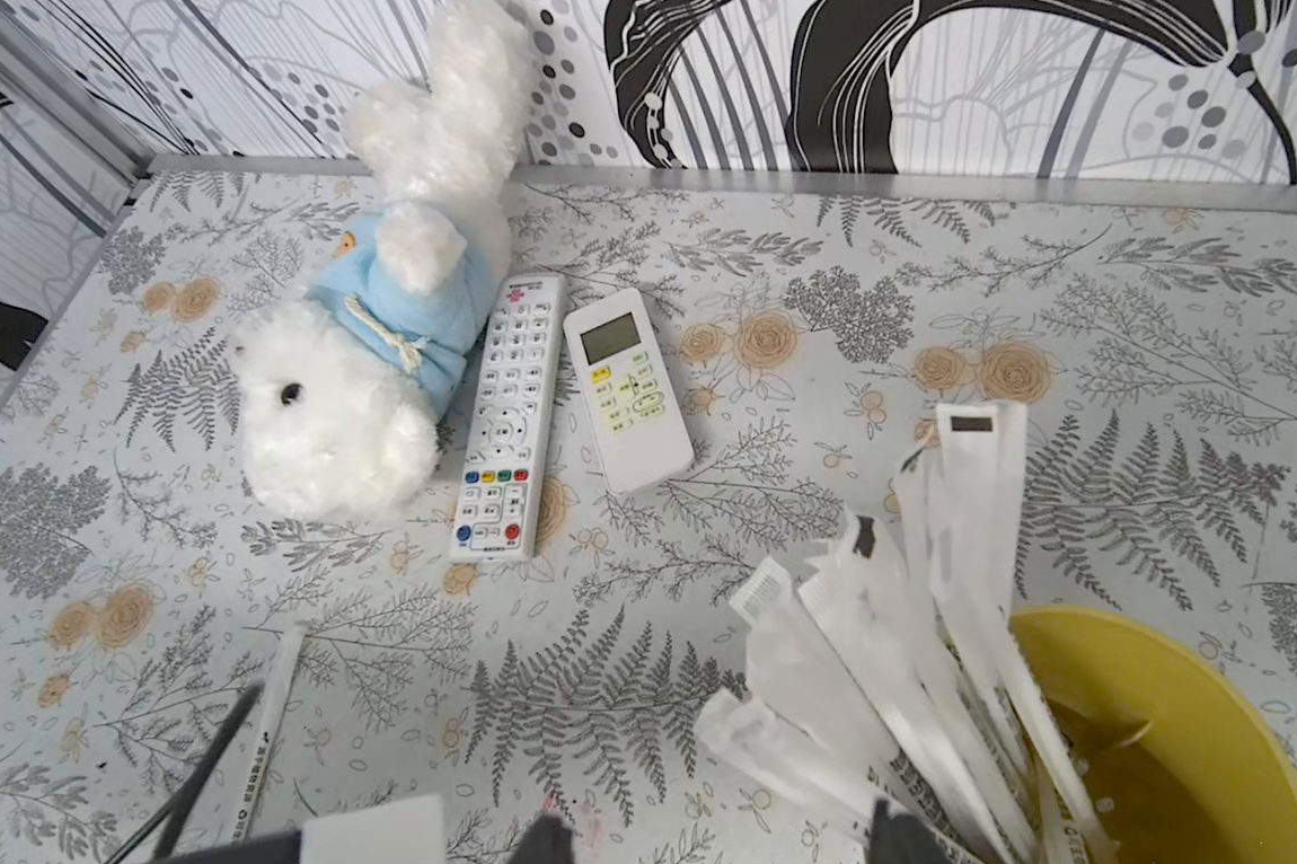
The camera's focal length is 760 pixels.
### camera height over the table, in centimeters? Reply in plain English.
It's 39.6 cm up.

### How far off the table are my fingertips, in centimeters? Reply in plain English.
The drop is 29.1 cm.

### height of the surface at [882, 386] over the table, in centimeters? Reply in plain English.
Its height is 0.0 cm.

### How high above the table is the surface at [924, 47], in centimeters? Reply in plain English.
It's 7.2 cm up.

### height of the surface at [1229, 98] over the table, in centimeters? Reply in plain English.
It's 3.9 cm up.

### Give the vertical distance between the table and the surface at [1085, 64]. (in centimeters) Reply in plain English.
It's 6.0 cm up.

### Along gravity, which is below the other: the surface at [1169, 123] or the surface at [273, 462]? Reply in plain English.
The surface at [1169, 123] is lower.

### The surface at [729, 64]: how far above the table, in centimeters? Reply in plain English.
Its height is 6.3 cm.

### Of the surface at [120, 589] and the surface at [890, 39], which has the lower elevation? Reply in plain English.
It's the surface at [120, 589].

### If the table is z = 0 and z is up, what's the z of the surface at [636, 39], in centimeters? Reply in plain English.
Its height is 8.2 cm.

